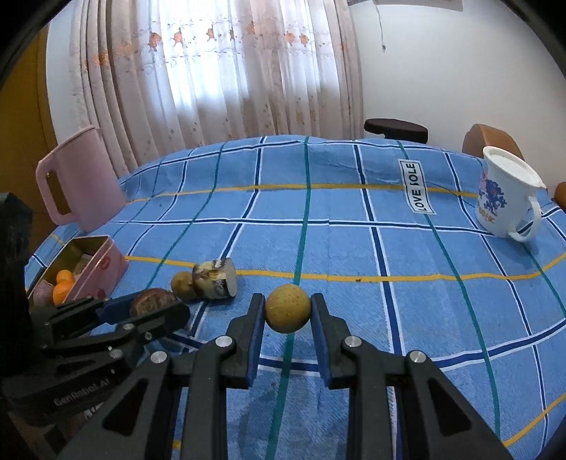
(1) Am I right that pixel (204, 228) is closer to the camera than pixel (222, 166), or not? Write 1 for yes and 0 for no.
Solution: 1
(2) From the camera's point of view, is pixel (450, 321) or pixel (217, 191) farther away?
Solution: pixel (217, 191)
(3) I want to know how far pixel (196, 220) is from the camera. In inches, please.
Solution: 11.1in
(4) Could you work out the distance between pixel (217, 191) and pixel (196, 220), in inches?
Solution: 2.9in
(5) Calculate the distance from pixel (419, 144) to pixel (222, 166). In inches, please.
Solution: 13.2in
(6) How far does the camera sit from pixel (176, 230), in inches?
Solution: 10.7in
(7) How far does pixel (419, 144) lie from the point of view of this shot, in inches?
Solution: 11.0in
